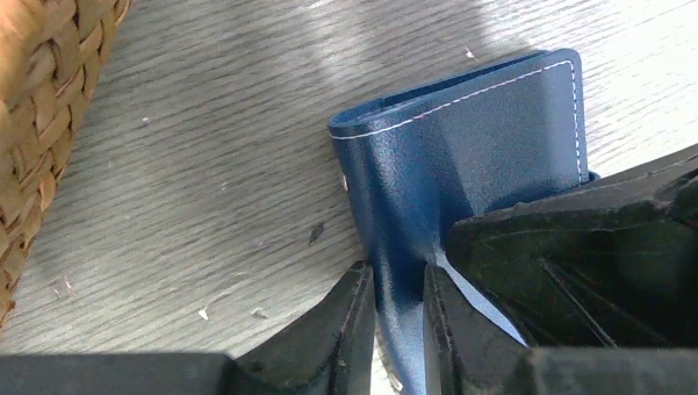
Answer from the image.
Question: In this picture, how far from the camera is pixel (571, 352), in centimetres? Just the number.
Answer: 3.2

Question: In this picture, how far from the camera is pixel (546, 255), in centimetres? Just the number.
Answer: 10.5

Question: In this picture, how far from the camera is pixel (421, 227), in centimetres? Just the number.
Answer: 13.5

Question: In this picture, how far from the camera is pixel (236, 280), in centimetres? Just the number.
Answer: 14.1

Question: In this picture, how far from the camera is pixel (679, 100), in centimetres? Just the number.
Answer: 17.5

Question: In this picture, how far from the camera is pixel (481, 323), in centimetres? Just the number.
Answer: 9.4

